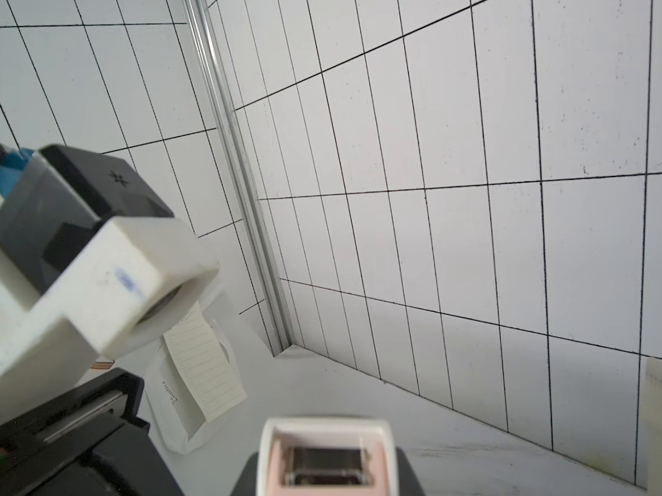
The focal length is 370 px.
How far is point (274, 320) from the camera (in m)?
0.805
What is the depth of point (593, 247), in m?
0.344
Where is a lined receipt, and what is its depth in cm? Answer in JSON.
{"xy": [209, 376], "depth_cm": 41.7}
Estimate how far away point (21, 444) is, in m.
0.110
